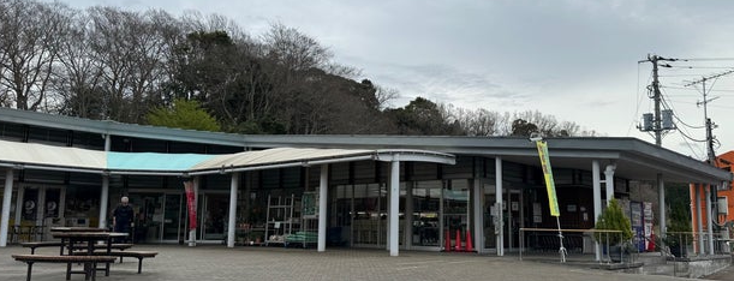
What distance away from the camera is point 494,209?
17186 mm

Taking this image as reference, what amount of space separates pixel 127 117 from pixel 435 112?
2717 centimetres

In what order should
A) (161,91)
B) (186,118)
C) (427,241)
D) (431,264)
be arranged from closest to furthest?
(431,264)
(427,241)
(186,118)
(161,91)

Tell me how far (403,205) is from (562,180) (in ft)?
18.3

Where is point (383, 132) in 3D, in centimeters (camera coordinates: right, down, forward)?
(133, -61, 4702)

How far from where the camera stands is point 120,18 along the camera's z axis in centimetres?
4081

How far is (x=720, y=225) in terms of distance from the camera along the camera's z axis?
28.7 metres

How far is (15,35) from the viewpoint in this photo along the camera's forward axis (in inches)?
1380

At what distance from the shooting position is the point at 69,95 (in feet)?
129

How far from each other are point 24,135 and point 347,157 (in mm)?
13077

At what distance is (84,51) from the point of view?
129ft

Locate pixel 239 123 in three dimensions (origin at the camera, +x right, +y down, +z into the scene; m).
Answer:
(-9.24, -1.26, 43.82)

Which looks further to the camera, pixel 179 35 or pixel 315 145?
pixel 179 35

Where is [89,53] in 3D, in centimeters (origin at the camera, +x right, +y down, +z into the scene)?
(-1795, -563, 3941)

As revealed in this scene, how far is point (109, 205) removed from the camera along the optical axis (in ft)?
76.6

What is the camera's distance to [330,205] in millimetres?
21850

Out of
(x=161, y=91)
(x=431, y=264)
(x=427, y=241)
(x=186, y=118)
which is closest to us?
(x=431, y=264)

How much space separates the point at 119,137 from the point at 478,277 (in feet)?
58.1

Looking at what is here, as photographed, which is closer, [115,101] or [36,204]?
[36,204]

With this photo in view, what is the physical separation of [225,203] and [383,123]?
26340 millimetres

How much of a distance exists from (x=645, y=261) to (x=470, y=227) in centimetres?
511

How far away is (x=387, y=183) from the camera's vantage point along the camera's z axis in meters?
19.9

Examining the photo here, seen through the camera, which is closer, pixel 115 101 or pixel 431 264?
pixel 431 264
